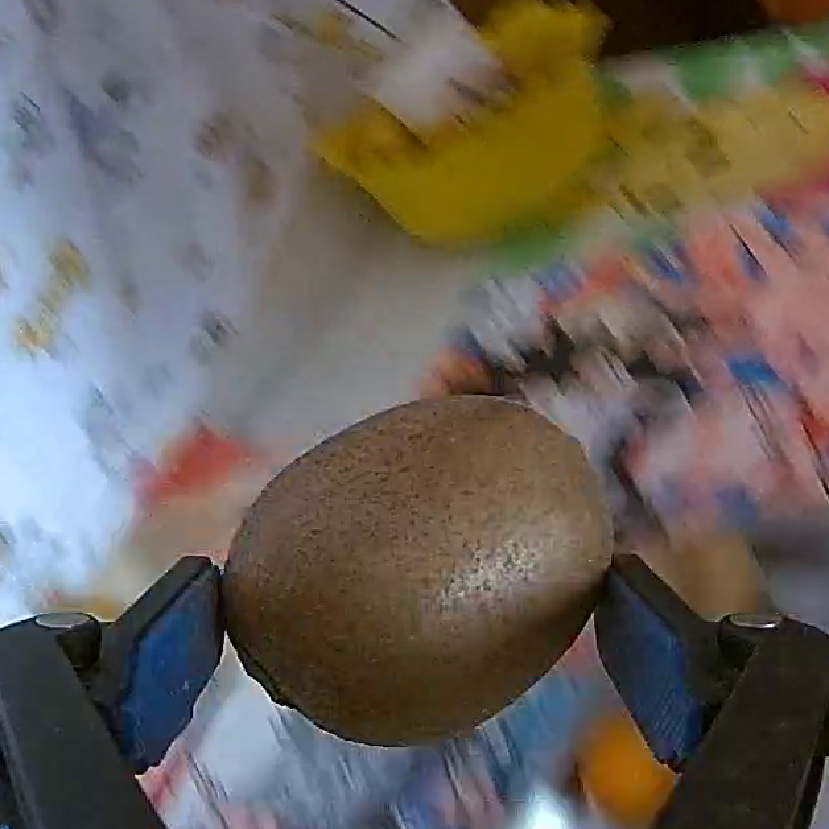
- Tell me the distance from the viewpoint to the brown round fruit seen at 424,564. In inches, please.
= 4.5
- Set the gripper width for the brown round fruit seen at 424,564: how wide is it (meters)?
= 0.052
